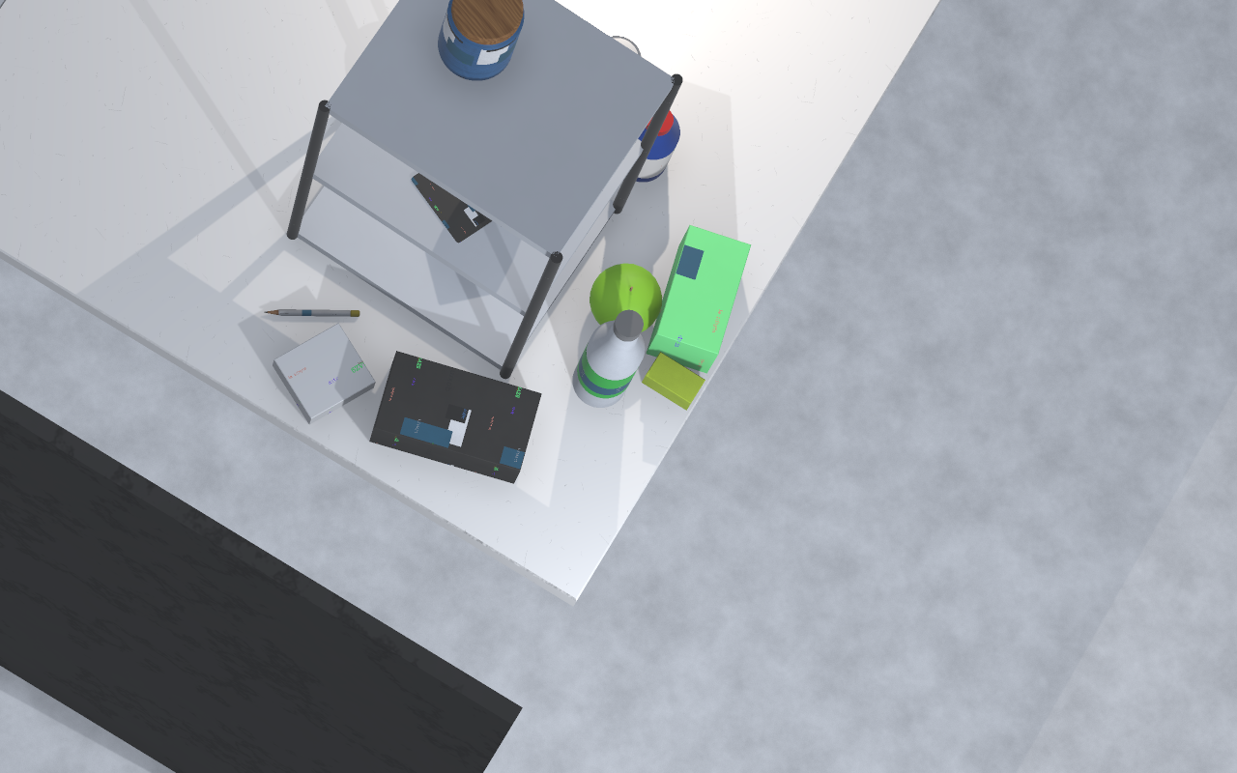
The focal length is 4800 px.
The box at (455, 417) measures 0.10 m across.
The estimate for the length of the box at (455, 417) is 0.16 m.
As far as I can tell, the block at (673, 381) is 5.21 m from the camera.
The scene depth at the bottle at (610, 360) is 5.08 m.
